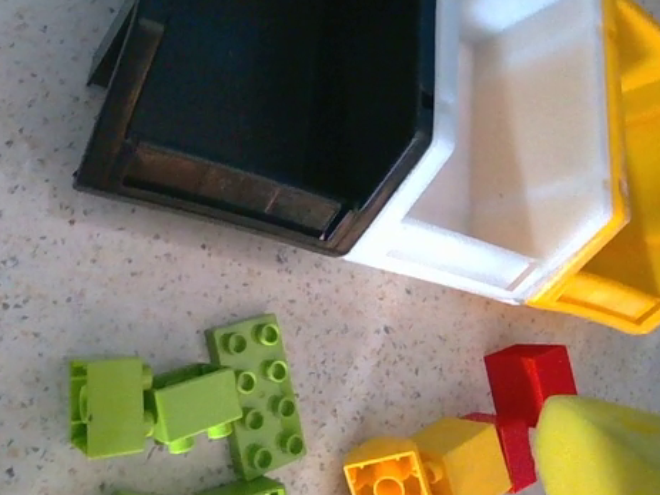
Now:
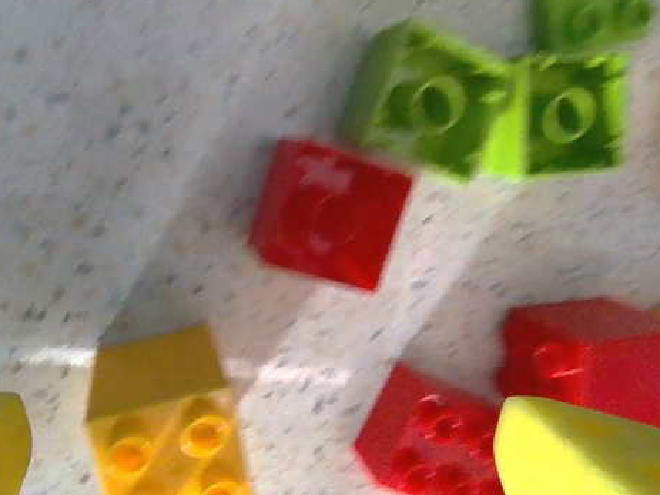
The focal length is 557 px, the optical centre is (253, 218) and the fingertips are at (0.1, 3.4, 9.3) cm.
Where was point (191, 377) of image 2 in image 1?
out of view
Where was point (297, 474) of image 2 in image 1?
out of view
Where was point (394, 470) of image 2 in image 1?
out of view
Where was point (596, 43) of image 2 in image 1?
[271, 469]
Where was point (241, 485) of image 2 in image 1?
out of view
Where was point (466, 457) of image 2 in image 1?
out of view
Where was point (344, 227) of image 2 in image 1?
out of view
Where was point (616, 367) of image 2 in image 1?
out of view
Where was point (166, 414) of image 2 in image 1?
out of view
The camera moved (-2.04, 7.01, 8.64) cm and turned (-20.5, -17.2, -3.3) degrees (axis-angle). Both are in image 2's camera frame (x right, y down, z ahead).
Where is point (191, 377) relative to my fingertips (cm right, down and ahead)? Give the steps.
Same point in image 1: out of view, so can't triangulate
Depth ≈ 12.7 cm
Right of the camera = (x - centre x) * depth / focal length = (191 - 253) * 12.7 / 557 = -1.4 cm
Down from the camera = (y - centre y) * depth / focal length = (377 - 218) * 12.7 / 557 = 3.6 cm
From the fingertips = (right, down, depth) - fingertips = (-1.4, 3.6, 12.7) - (0.1, 3.4, 9.3) = (-1.5, 0.2, 3.4) cm
Between the fingers? no
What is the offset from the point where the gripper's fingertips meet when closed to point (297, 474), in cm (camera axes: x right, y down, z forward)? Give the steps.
Same point in image 1: out of view, so can't triangulate
Depth ≈ 17.0 cm
Right of the camera = (x - centre x) * depth / focal length = (297 - 253) * 17.0 / 557 = 1.3 cm
Down from the camera = (y - centre y) * depth / focal length = (474 - 218) * 17.0 / 557 = 7.8 cm
From the fingertips = (right, down, depth) - fingertips = (1.3, 7.8, 17.0) - (0.1, 3.4, 9.3) = (1.2, 4.4, 7.7) cm
Between the fingers? no
